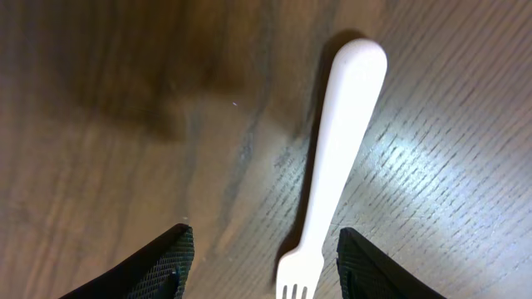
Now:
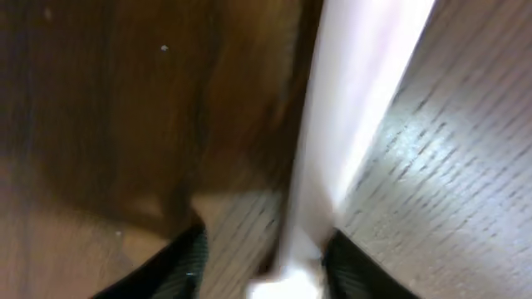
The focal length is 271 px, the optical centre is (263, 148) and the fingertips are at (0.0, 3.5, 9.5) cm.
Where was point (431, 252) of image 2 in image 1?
[395, 234]
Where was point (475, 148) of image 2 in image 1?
[415, 162]
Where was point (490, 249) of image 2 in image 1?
[434, 232]
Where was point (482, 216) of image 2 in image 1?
[425, 208]
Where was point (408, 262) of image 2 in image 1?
[380, 242]
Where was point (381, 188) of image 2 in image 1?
[360, 188]
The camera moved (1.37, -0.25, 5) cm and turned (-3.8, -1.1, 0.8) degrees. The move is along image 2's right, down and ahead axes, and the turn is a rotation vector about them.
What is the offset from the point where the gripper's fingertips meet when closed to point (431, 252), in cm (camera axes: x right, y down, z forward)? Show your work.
Same point in image 1: (395, 234)
Lens distortion: small
Without the rotation = (395, 234) rotated by (3.8, 1.1, -0.8) degrees = (400, 213)
Parallax in y = 213 - 252 = -39 px
Pixels from centre = 213 - 148 = 65 px
Depth = (focal length × move down - pixels from centre × move ahead) / parallax = (271 × (-0.25) - 65 × 5) / (-39) = (-67.75 - 325) / (-39) = -392.75 / (-39) = 10.1 cm
Right of the camera ≈ 6.4 cm
Down from the camera ≈ 4.0 cm
Offset = (right, down, depth) - fingertips = (6.4, 4.0, 10.1) - (0.0, 3.5, 9.5) = (6.4, 0.5, 0.6) cm
Between the fingers? no
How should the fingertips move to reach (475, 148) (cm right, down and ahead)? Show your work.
Same point in image 1: (415, 162)
Lens distortion: small
Without the rotation = (415, 162) rotated by (3.8, 1.1, -0.8) degrees = (422, 142)
Parallax in x = 422 - 475 = -53 px
Pixels from centre = 422 - 263 = 159 px
Depth = (focal length × move right - pixels from centre × move ahead) / parallax = (271 × 1.37 - 159 × 5) / (-53) = (371.27 - 795) / (-53) = -423.73 / (-53) = 8.0 cm
Right of the camera = (x - centre x) × depth / focal length = (475 - 263) × 8.0 / 271 = 6.3 cm
Down from the camera = (y - centre y) × depth / focal length = (148 - 148) × 8.0 / 271 = 0.0 cm
Offset = (right, down, depth) - fingertips = (6.3, 0.0, 8.0) - (0.0, 3.5, 9.5) = (6.3, -3.5, -1.5) cm
Between the fingers? no
